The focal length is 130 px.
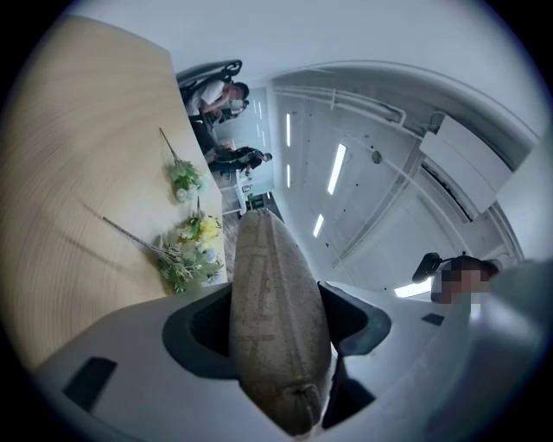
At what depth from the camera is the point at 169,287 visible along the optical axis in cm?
23.3

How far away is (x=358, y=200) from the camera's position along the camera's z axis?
3.092 metres

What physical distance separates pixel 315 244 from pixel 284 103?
5710mm

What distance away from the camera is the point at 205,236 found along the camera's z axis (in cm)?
39.3

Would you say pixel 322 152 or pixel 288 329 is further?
pixel 322 152

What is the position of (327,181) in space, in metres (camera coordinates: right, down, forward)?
(1.619, -1.254, 4.157)

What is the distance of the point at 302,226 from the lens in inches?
226.38

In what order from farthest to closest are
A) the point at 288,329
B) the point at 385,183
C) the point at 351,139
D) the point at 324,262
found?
the point at 324,262
the point at 351,139
the point at 385,183
the point at 288,329

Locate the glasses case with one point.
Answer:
(275,286)

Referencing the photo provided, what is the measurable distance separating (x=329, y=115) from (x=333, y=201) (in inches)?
104.44

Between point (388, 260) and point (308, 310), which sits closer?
point (308, 310)

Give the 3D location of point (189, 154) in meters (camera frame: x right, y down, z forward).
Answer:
(-0.433, -0.316, 0.526)

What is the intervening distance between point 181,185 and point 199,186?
6.2cm

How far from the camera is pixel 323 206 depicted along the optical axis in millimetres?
4775

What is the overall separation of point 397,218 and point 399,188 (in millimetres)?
622

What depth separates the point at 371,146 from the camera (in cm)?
221.3

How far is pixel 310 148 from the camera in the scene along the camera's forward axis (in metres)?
4.446

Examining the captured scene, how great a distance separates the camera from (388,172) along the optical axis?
2051 mm
